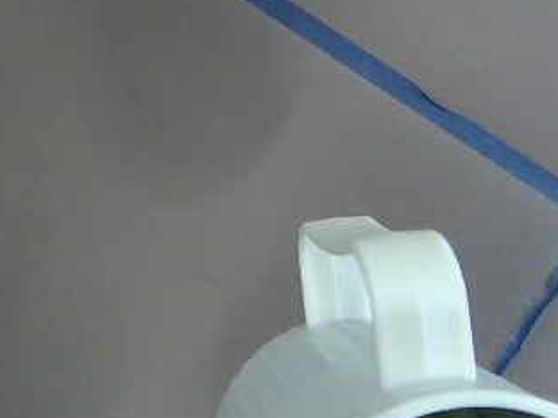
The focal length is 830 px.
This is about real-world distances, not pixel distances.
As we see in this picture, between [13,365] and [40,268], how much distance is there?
4.3 centimetres

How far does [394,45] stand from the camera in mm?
357

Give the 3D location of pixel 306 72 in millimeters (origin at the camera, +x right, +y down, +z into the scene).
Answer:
(12, -58, 350)

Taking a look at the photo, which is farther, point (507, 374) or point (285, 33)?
point (507, 374)

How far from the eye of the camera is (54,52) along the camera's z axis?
0.324 meters

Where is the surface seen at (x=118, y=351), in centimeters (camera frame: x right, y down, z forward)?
(-6.9, 6.1, 35.6)

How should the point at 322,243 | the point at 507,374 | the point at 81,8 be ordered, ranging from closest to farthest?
1. the point at 322,243
2. the point at 81,8
3. the point at 507,374

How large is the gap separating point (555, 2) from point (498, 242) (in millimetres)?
108

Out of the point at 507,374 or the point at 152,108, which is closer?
the point at 152,108

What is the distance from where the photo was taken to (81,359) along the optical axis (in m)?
0.353

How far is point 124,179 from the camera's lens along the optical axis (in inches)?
13.43

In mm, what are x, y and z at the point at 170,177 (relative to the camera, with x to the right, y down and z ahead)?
(-45, -13, 346)

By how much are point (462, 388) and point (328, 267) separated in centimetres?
4.9

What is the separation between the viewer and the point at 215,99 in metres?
0.344

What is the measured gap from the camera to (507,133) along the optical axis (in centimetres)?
37.8

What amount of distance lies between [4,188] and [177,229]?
0.074 meters

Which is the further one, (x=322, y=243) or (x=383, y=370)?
(x=322, y=243)

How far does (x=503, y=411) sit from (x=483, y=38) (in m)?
0.205

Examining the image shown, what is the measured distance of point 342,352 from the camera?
18.1 cm

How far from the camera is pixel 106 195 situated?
34.1 cm

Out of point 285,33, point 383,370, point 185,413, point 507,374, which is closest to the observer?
point 383,370

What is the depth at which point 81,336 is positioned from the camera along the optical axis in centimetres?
35.1
